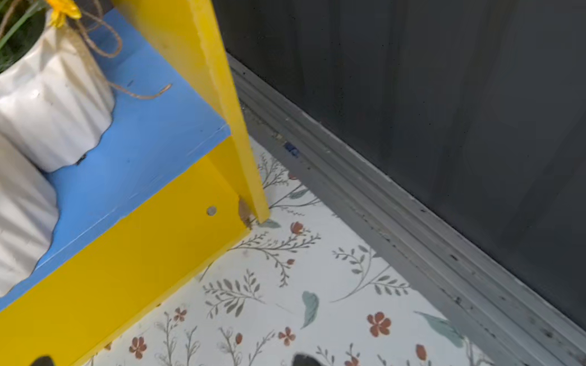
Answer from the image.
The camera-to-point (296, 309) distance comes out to three hundred thirty-three millimetres.
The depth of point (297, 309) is three hundred thirty-four millimetres.
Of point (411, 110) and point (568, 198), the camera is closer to point (568, 198).
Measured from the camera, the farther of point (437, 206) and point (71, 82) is point (437, 206).
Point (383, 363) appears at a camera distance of three hundred twelve millimetres.
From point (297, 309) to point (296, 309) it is one millimetre.
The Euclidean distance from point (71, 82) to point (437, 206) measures three hundred eleven millimetres.
